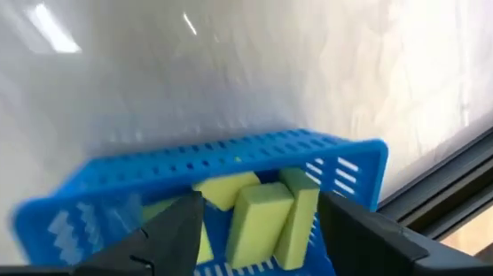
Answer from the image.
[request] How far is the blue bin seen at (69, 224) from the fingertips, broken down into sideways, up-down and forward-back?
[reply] left: 8.3 centimeters; down: 1.4 centimeters; forward: 0.8 centimeters
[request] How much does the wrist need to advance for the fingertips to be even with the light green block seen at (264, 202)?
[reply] about 4.5 centimeters
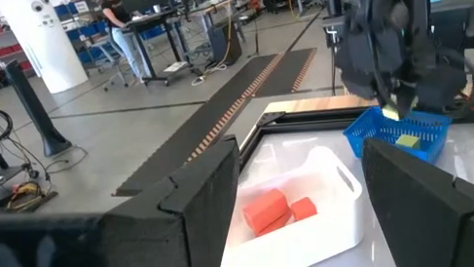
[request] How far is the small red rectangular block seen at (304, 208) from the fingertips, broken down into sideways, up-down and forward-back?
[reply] right: 3.4 centimeters; down: 25.9 centimeters; forward: 28.1 centimeters
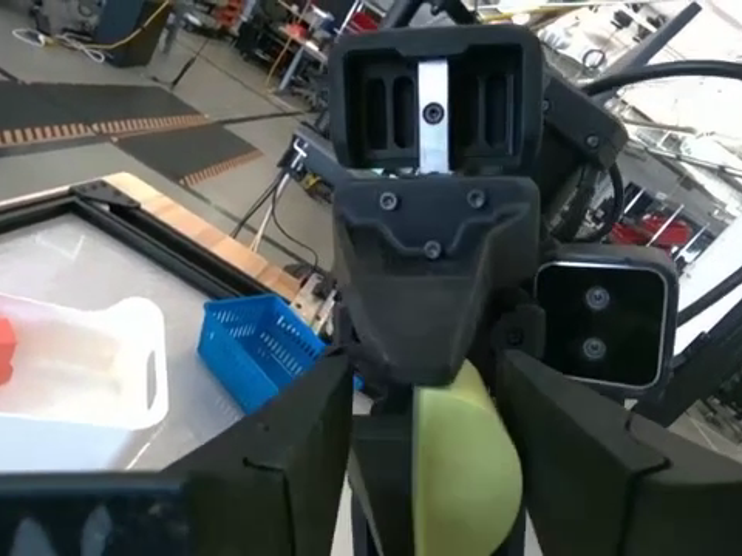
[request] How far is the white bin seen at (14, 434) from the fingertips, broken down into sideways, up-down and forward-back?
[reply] left: 22.3 centimeters; down: 12.5 centimeters; forward: 14.1 centimeters
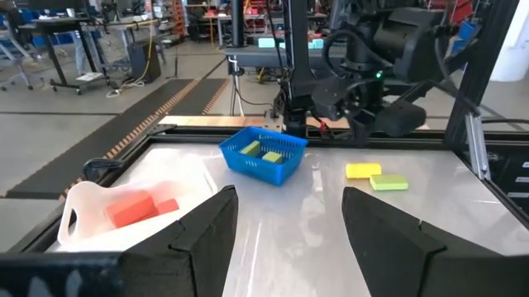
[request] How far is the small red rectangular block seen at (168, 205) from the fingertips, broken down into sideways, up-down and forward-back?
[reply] left: 16.9 centimeters; down: 17.2 centimeters; forward: 27.5 centimeters
